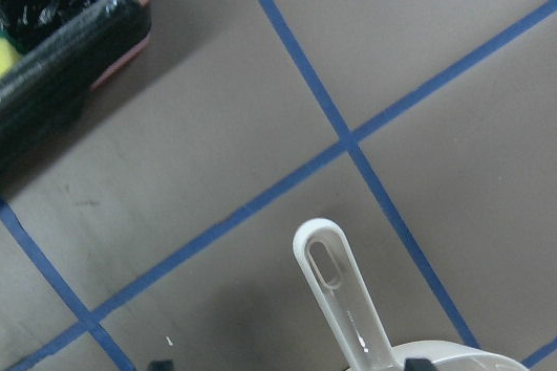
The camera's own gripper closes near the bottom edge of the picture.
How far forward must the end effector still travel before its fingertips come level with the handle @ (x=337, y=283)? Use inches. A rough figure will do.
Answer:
That'd be 9 in.
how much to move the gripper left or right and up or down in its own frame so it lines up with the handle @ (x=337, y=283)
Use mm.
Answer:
Go 48 mm right and 34 mm down.
